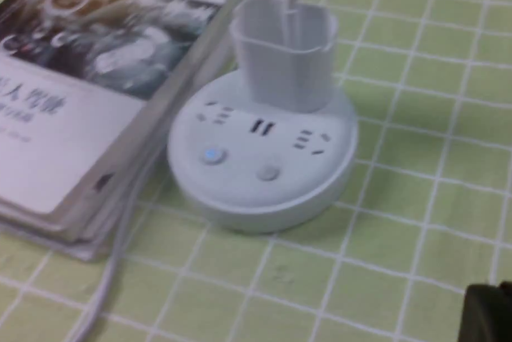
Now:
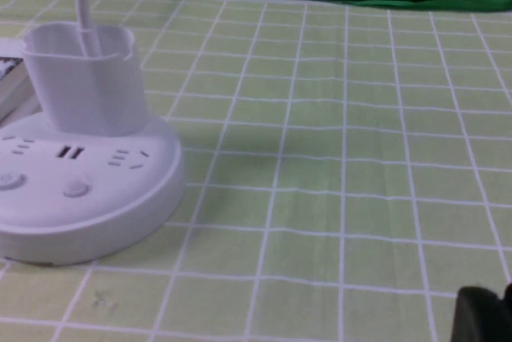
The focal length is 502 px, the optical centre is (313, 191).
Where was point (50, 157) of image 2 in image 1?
[246, 131]
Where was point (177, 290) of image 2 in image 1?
[342, 274]
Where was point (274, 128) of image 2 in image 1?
[447, 99]
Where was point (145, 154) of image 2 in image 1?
[326, 138]
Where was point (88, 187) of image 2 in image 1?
[277, 171]
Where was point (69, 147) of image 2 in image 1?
[261, 120]
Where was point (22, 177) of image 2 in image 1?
[224, 152]
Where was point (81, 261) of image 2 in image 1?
[266, 231]
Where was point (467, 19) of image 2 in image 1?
out of view
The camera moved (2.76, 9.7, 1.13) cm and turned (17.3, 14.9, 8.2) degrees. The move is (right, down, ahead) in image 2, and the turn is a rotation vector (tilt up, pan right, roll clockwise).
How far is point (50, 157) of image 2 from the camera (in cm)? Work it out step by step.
Match in image 1: (246, 131)
Lens distortion: small
With the camera's turn undone = (246, 131) rotated by (-17.3, -14.9, -8.2) degrees = (105, 307)
Shift in y = 307 - 157 = 150 px
Pixels from centre = 307 - 191 = 116 px
Depth = (focal length * move down - pixels from centre * move ahead) / shift = (502 * 9.7 - 116 * 1.13) / 150 = (4869.4 - 131.08) / 150 = 4738.32 / 150 = 31.6 cm
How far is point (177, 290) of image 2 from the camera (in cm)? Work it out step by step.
Match in image 1: (342, 274)
Lens distortion: small
With the camera's turn undone = (342, 274) rotated by (-17.3, -14.9, -8.2) degrees = (231, 451)
Shift in y = 451 - 290 = 161 px
Pixels from centre = 451 - 191 = 260 px
Depth = (focal length * move down - pixels from centre * move ahead) / shift = (502 * 9.7 - 260 * 1.13) / 161 = (4869.4 - 293.8) / 161 = 4575.6 / 161 = 28.4 cm
